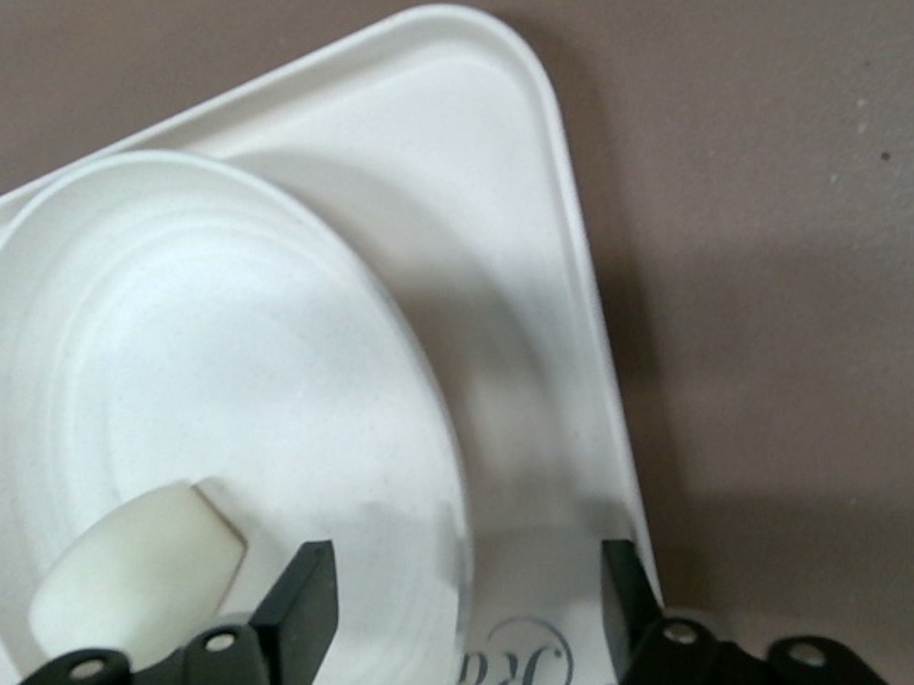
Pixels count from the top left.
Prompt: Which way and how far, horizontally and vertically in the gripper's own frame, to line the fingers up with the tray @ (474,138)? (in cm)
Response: Shift 0.2 cm to the right and 10.6 cm up.

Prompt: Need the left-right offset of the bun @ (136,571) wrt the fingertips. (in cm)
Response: Just about 9.0 cm to the left.

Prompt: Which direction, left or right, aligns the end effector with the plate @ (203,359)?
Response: It's left for the plate @ (203,359).

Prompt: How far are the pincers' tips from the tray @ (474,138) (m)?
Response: 0.106 m away.

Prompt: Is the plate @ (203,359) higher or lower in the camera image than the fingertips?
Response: In the camera image, the plate @ (203,359) appears higher than the fingertips.

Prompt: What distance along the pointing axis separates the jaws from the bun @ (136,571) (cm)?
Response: Looks like 1.2 cm.

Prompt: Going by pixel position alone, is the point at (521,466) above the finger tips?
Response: Yes.

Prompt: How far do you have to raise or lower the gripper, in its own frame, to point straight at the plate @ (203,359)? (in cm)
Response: You'd move 4.6 cm up.

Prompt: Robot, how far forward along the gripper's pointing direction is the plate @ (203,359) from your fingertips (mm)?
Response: 38 mm forward.

